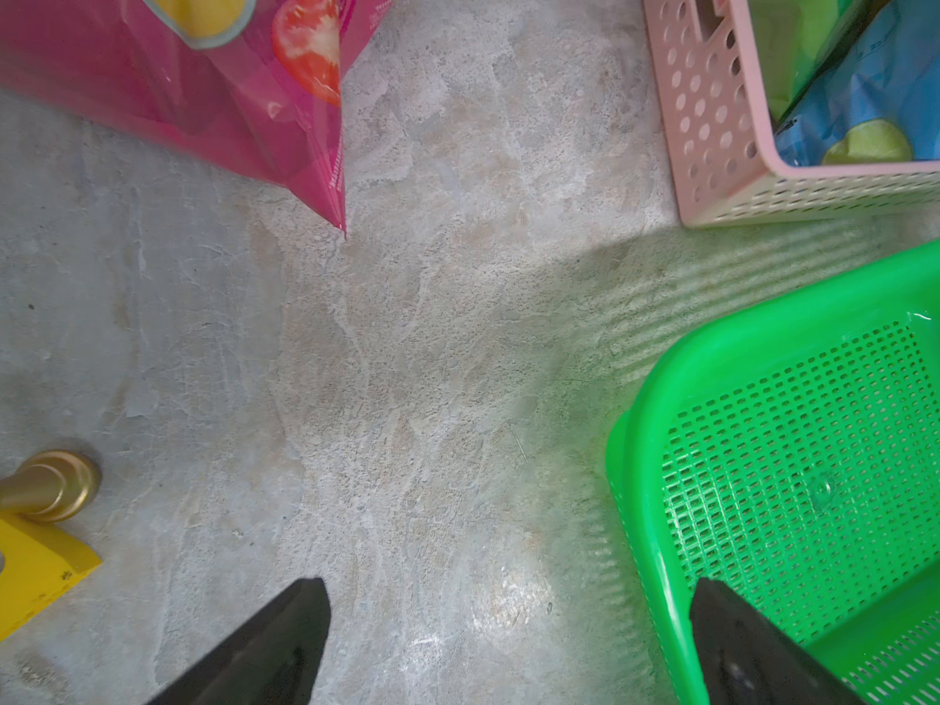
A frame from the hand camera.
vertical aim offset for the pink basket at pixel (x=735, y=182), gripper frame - up by 7.3 cm
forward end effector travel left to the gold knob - 6.7 cm
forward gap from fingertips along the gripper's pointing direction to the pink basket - 18.3 cm
